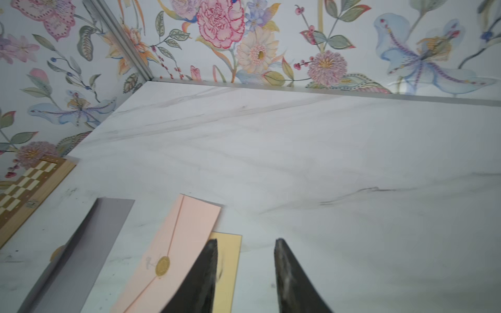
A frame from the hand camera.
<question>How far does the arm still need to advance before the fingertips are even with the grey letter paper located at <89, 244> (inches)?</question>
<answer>Approx. 6.6 in.</answer>
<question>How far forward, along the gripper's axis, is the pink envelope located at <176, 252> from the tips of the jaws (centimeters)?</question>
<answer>Still 13.3 cm.</answer>
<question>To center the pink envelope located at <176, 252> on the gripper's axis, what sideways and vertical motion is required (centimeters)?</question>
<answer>To center the pink envelope located at <176, 252> on the tool axis, the gripper moves 11.8 cm to the left and 19.3 cm down.</answer>
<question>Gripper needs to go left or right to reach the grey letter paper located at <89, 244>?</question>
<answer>Left, as far as I can tell.</answer>
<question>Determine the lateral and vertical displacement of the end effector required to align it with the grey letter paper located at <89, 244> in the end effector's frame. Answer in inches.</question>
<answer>The gripper should go 12.2 in to the left and 8.8 in down.</answer>
